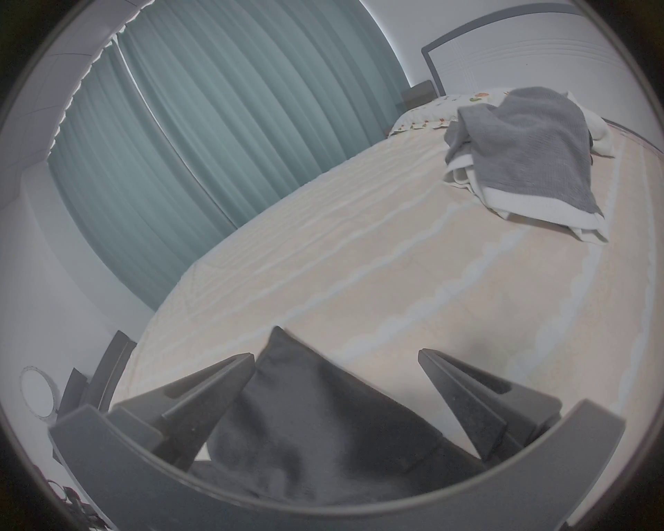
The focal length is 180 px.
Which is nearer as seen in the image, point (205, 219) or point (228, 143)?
point (228, 143)

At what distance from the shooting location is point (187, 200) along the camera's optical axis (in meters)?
1.12

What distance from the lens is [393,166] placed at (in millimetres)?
424

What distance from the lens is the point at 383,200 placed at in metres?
0.30

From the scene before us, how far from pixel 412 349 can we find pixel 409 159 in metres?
0.47

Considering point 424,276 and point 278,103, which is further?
point 278,103

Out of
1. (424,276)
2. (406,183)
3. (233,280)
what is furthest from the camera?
(233,280)

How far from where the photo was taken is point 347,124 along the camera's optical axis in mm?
1067

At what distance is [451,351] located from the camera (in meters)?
0.10

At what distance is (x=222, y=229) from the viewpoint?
1306 mm

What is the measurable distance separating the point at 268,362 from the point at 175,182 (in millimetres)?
1619

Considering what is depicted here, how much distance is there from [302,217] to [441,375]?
454 millimetres

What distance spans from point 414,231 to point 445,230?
0.04m

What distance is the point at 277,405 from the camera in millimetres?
110

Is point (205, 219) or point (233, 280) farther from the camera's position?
point (205, 219)

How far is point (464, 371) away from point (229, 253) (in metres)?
0.74

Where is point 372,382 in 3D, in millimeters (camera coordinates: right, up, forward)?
(28, -80, 107)

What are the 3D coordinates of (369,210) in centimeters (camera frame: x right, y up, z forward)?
(6.5, 9.4, 29.8)

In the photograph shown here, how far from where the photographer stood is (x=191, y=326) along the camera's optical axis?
332 millimetres

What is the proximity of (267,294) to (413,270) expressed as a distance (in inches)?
8.10

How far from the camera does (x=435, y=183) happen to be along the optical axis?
25.5cm

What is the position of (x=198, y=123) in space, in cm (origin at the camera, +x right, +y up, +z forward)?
(-92.1, 98.2, 84.4)

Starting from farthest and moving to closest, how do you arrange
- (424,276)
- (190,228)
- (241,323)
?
(190,228) → (241,323) → (424,276)
